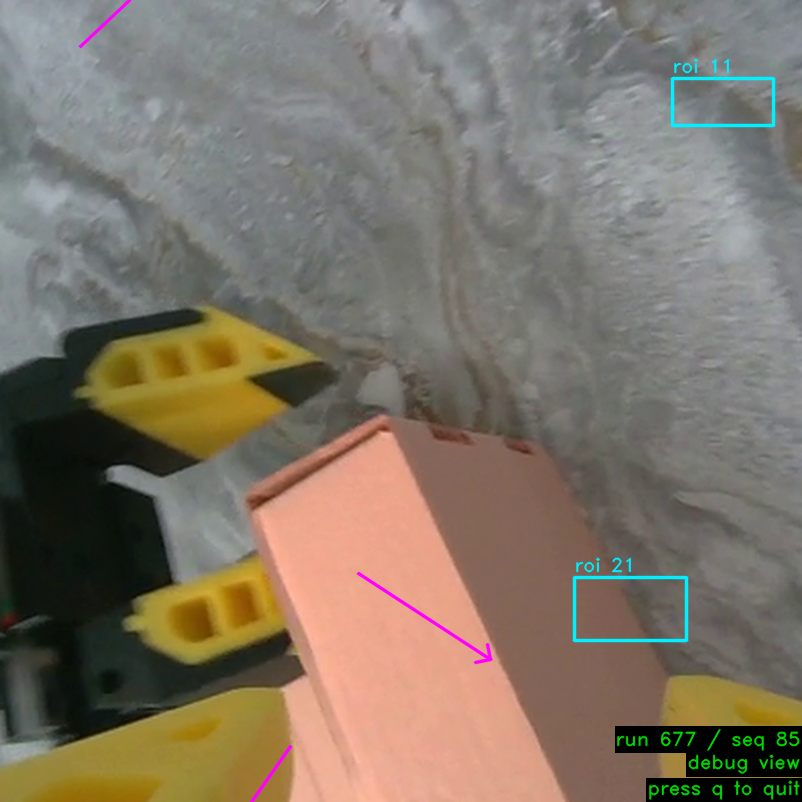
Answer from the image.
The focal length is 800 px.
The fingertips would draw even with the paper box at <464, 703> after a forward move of 4.2 centimeters.
